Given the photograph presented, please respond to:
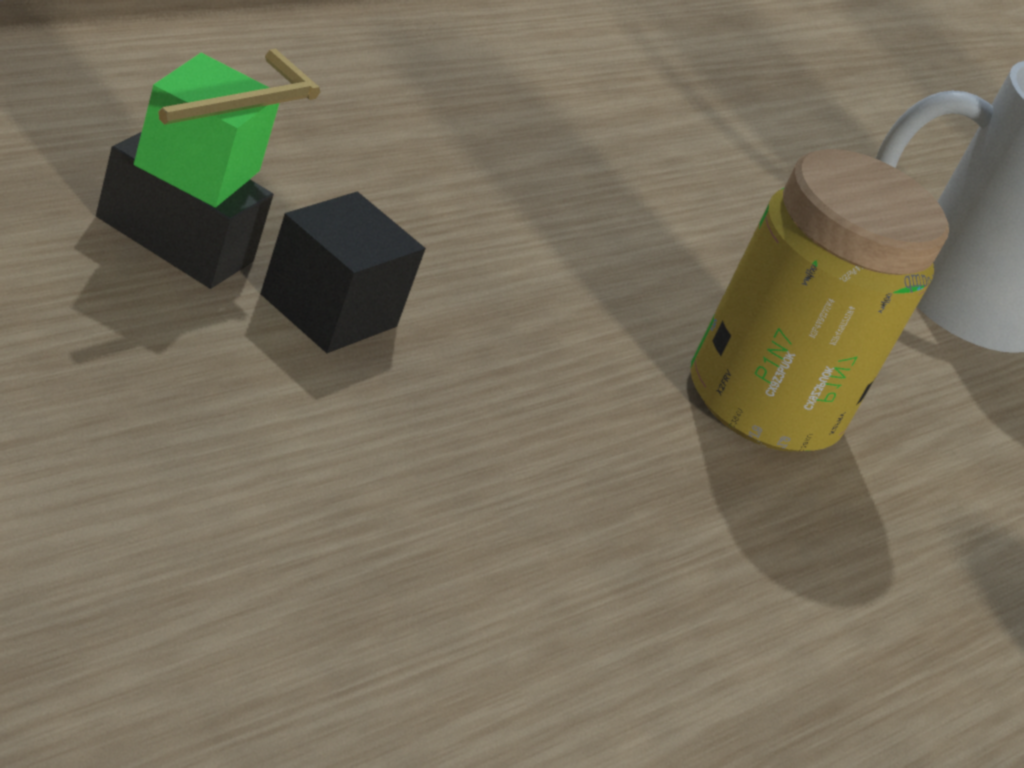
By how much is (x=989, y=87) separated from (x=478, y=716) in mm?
648

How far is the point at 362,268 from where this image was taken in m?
0.663

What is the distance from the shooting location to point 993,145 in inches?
31.79

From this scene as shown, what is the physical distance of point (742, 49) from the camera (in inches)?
39.65

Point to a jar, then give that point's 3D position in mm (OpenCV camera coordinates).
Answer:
(818, 300), at (112, -31, 679)

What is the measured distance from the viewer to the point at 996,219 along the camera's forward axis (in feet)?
2.661

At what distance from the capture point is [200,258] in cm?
68.3

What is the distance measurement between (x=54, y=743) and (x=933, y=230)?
364 mm

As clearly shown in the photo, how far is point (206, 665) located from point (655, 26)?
550 mm

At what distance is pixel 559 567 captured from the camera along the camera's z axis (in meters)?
0.632

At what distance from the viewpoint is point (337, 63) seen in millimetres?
850

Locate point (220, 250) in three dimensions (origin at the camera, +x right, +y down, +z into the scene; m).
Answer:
(-0.107, -0.049, 0.677)

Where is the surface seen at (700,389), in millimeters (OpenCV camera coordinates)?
(74, 2, 728)

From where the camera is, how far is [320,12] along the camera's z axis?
0.883 metres

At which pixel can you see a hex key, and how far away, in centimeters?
[248,98], 65.9 centimeters

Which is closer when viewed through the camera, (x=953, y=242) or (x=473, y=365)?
(x=473, y=365)

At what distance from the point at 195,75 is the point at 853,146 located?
16.18 inches

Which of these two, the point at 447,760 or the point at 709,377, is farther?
the point at 709,377

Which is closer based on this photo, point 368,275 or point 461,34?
point 368,275
